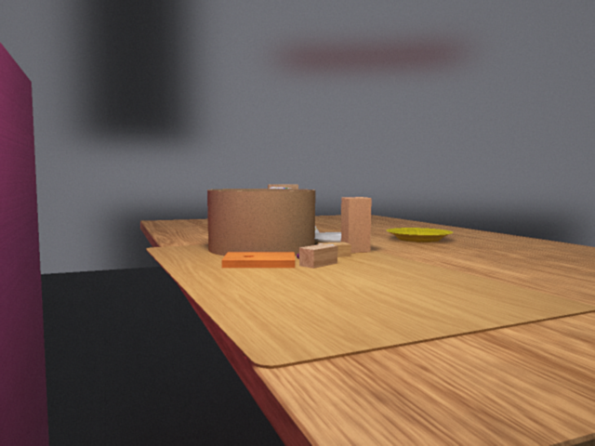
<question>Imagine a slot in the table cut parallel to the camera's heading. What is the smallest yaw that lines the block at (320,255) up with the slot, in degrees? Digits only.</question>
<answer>43</answer>
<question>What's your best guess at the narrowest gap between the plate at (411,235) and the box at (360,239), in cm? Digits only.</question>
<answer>15.3</answer>
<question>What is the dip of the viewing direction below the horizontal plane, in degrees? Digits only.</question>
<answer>6</answer>
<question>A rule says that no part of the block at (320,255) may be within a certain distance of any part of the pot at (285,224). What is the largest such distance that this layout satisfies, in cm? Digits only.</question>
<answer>7.1</answer>
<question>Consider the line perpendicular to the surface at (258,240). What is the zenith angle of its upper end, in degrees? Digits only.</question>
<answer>90</answer>
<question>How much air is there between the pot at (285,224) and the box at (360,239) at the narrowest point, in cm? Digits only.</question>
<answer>5.0</answer>
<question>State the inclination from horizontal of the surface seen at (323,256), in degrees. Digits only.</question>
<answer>90</answer>
